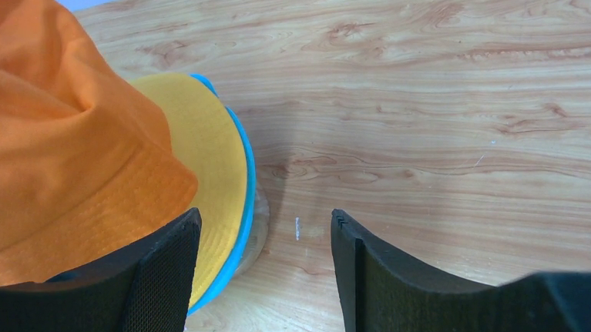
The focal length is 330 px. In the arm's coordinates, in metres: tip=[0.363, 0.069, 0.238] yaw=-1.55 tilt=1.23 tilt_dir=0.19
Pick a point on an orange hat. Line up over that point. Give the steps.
Orange hat: pixel (75, 181)
Spot straight below the gripper: (366, 257)
Gap right in the image ≈ -0.128 m
Gap up in the image ≈ 0.032 m
Image right, in the arm's axes = (cos(yaw), sin(yaw)) = (cos(-1.55), sin(-1.55)) = (0.021, -1.000)
Image up, in the arm's axes = (-sin(yaw), cos(yaw)) = (1.000, 0.021)
Move = gap right × image right + gap up × image up = -0.128 × (0.021, -1.000) + 0.032 × (1.000, 0.021) = (0.029, 0.129) m
Goal = tip + move = (0.363, 0.069) + (0.029, 0.129) = (0.392, 0.198) m
Length of the move = √(0.029² + 0.129²) = 0.132 m
Already lined up (within 0.02 m)? 0.132 ≥ 0.02, so no
